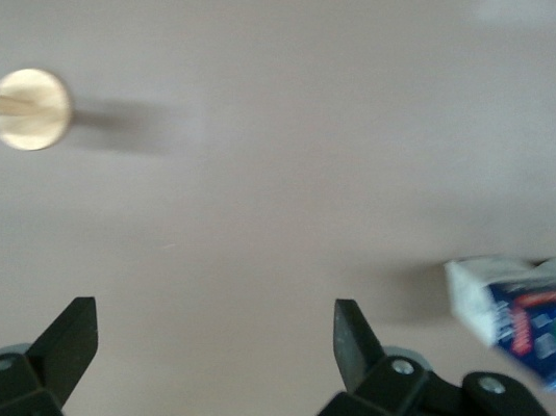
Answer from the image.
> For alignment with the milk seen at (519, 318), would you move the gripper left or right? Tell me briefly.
I'd say right.
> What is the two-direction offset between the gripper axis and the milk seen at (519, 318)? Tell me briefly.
Shift 11.1 inches to the right and 4.0 inches down.
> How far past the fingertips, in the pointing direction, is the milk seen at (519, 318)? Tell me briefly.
About 8.7 inches.
